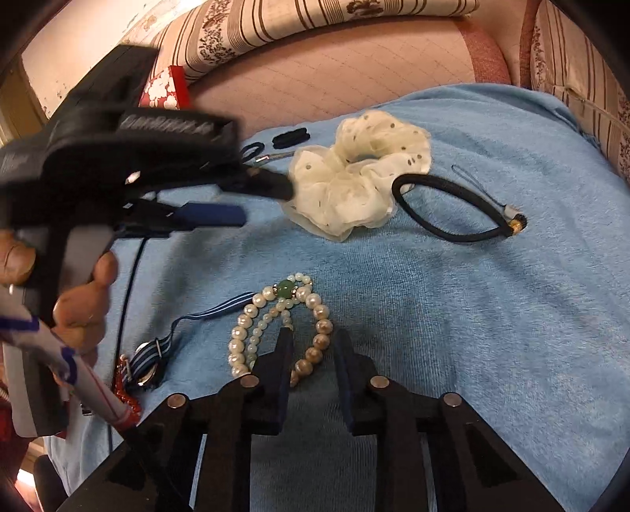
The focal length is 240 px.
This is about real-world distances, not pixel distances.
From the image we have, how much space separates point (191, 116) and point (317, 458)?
150 mm

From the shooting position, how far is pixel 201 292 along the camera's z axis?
0.182 m

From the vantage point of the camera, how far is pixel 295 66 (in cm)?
31.6

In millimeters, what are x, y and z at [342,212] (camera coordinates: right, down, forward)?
(19, -37, 145)

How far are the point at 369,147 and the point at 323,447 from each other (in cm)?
19.6

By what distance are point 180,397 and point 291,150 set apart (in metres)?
0.294

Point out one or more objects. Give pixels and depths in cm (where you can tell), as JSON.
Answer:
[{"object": "gold clasp", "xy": [516, 227], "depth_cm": 10.2}, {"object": "cream scrunchie", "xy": [354, 185], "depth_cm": 14.7}, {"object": "striped-strap watch", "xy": [152, 358], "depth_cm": 14.8}, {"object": "blue towel", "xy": [453, 314], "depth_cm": 10.8}, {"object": "pearl bracelet", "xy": [275, 310]}]

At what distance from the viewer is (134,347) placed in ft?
0.559

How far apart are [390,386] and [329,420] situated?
4.6 centimetres

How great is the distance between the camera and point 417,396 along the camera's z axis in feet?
0.237

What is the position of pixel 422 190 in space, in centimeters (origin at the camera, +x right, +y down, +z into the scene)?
(8.4, -6.2, 16.2)

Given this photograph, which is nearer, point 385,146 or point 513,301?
point 513,301

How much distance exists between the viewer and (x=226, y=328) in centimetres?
15.6

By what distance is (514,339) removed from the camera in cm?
8.6

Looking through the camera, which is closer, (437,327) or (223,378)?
(437,327)

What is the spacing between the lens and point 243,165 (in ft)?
0.343

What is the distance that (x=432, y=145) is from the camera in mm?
194

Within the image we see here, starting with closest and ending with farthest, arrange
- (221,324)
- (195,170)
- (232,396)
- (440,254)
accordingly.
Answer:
(232,396) → (195,170) → (440,254) → (221,324)
